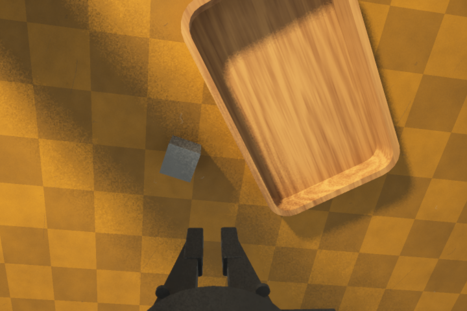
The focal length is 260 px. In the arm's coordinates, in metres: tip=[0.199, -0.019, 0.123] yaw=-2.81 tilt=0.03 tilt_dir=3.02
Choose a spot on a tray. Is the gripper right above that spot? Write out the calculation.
Tray: at (295, 94)
Spot straight below the gripper: (208, 171)
Offset right in the picture ≈ 0.077 m
Offset up in the picture ≈ 0.073 m
Picture right, in the arm's axes = (cos(yaw), sin(yaw)) = (cos(-2.81), sin(-2.81)) = (-0.946, -0.326)
Picture up, in the arm's axes = (-sin(yaw), cos(yaw)) = (0.326, -0.946)
Move = offset right * picture right + offset up * picture up = 0.077 * (-0.946, -0.326) + 0.073 * (0.326, -0.946) = (-0.049, -0.094) m
Goal = tip + move = (0.199, -0.019) + (-0.049, -0.094) = (0.150, -0.113) m
Distance to move = sqrt((-0.049)^2 + (-0.094)^2) = 0.106 m
Lined up (within 0.02 m)? 0.106 >= 0.02, so no
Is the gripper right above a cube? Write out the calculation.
Cube: at (181, 159)
Spot straight below the gripper: (208, 171)
Offset right in the picture ≈ -0.023 m
Offset up in the picture ≈ 0.024 m
Picture right, in the arm's axes = (cos(yaw), sin(yaw)) = (cos(-2.81), sin(-2.81)) = (-0.946, -0.326)
Picture up, in the arm's axes = (-sin(yaw), cos(yaw)) = (0.326, -0.946)
Move = offset right * picture right + offset up * picture up = -0.023 * (-0.946, -0.326) + 0.024 * (0.326, -0.946) = (0.030, -0.015) m
Goal = tip + move = (0.199, -0.019) + (0.030, -0.015) = (0.229, -0.034) m
Distance to move = sqrt(0.030^2 + (-0.015)^2) = 0.034 m
Lined up (within 0.02 m)? 0.034 >= 0.02, so no
